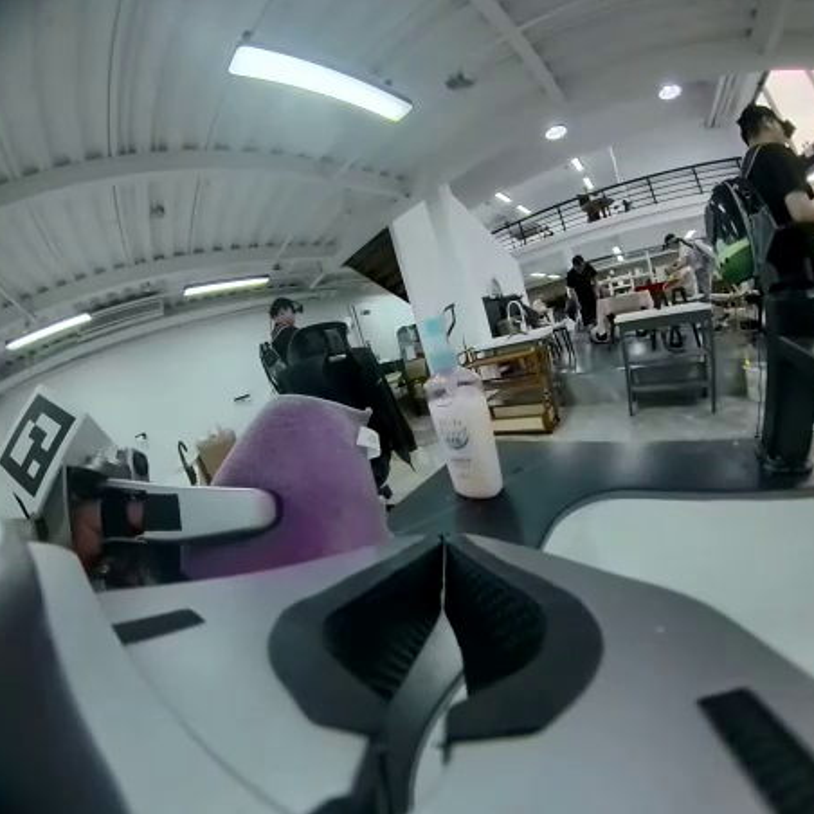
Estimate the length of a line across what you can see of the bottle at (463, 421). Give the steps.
True size: about 19.0 cm
Opposite edges: (432, 319), (486, 498)
Size in the image = sqrt((486 - 432)^2 + (498 - 319)^2) = 187 px
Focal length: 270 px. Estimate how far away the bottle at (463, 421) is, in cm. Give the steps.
Depth = focal length * true size / size in the image = 270 * 19.0 / 187 = 27.4 cm
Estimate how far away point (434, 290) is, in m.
3.619
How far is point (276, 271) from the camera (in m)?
3.673
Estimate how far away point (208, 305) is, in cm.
346.1
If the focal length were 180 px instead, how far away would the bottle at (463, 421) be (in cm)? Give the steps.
Depth = focal length * true size / size in the image = 180 * 19.0 / 187 = 18.3 cm
